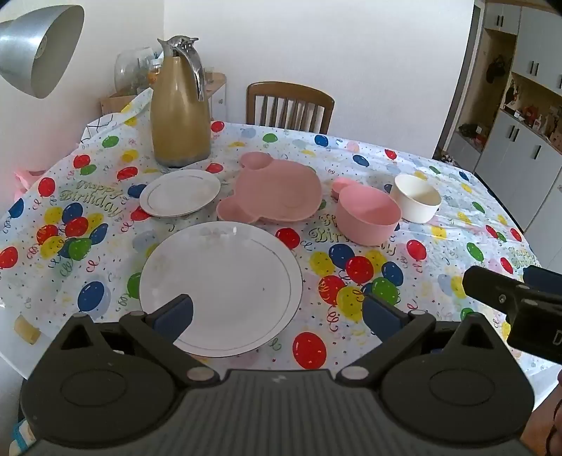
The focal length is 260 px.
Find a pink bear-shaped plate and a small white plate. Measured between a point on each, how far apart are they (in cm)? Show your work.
Pink bear-shaped plate: at (274, 191), depth ≈ 51.1 cm
Small white plate: at (179, 192), depth ≈ 47.5 cm
Offset across the image ≈ 18.1 cm
Depth offset = 51.1 - 47.5 = 3.6 cm
Total distance = √(offset across the image² + depth offset²) = √(18.1² + 3.6²) = 18.5 cm
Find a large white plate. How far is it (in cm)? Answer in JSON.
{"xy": [221, 284], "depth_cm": 34.6}
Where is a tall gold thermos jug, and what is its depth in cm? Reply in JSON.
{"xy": [179, 105], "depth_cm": 46.4}
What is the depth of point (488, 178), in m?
2.06
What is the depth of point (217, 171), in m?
0.53
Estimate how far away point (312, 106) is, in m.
1.23
